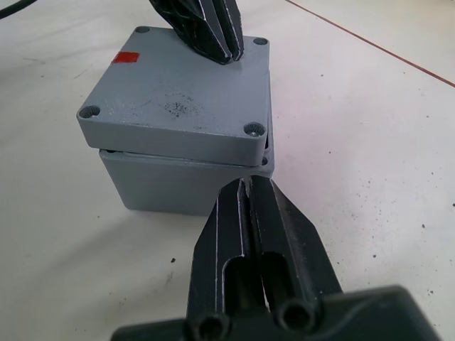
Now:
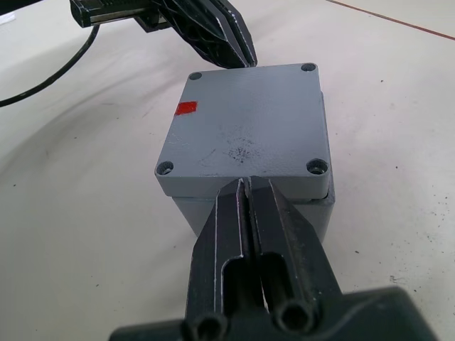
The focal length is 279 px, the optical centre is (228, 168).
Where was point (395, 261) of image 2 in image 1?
[322, 236]
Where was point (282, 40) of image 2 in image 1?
hidden
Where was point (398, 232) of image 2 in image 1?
[327, 210]
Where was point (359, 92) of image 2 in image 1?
[301, 82]
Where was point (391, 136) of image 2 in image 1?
[326, 125]
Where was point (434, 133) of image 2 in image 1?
[362, 126]
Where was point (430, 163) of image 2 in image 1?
[358, 151]
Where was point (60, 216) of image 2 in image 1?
out of view
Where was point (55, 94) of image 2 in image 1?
out of view
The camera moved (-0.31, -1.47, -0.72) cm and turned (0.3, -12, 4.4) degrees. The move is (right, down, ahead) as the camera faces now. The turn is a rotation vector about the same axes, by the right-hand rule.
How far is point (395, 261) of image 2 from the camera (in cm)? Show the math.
In image 1: (322, 236)
Lens distortion: small
Without the rotation = (322, 236) rotated by (-0.3, 12, -4.4) degrees = (399, 234)
Disparity in y = 234 - 261 = -27 px
Pixels from centre = 234 - 168 = 66 px
Depth = (focal length · move down - pixels from centre · move ahead) / disparity = (279 · (-1.47) - 66 · (-0.72)) / (-27) = (-410.13 - (-47.52)) / (-27) = -362.61 / (-27) = 13.4 cm
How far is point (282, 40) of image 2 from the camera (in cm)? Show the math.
In image 1: hidden, so can't triangulate
Depth ≈ 26.9 cm
